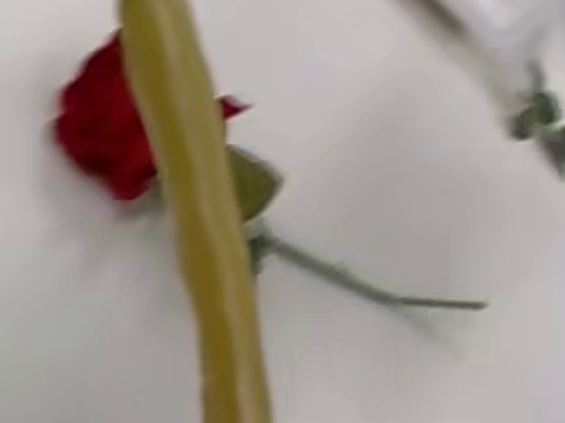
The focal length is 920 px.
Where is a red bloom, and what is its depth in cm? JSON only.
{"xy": [98, 124], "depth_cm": 44.5}
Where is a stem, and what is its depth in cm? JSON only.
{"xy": [335, 275], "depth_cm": 56.3}
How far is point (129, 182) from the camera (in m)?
0.467
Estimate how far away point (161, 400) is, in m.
0.432
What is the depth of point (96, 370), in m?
0.418
